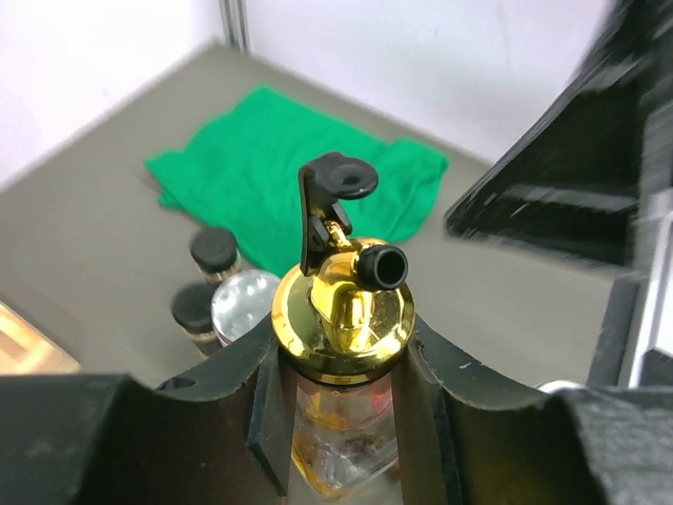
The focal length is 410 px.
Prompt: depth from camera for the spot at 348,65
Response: Around 64.7 centimetres.

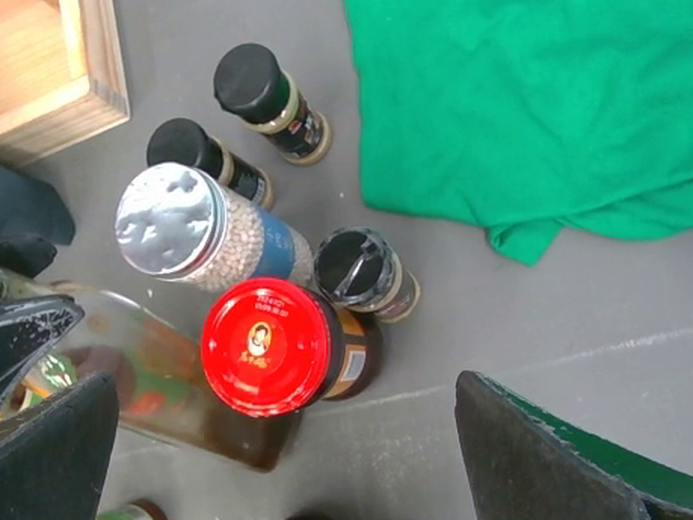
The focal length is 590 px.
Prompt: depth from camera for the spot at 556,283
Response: Around 37.5 centimetres.

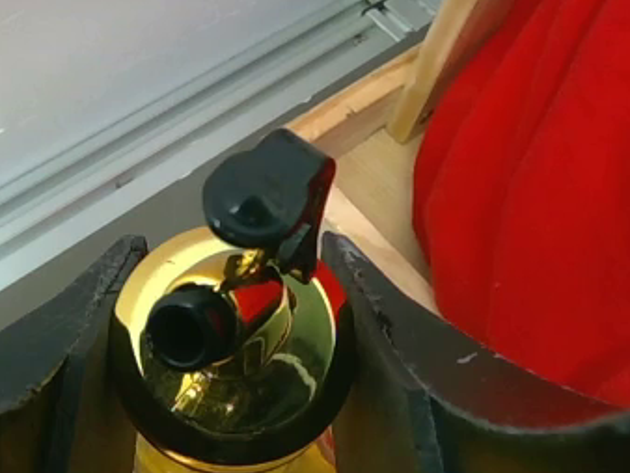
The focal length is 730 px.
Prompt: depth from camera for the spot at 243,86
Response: Around 49.5 centimetres.

